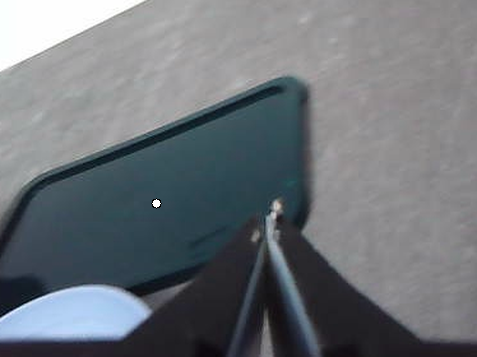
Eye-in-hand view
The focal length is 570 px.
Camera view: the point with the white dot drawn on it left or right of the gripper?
Left.

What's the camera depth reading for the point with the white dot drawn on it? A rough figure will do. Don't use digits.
Thirty-eight centimetres.

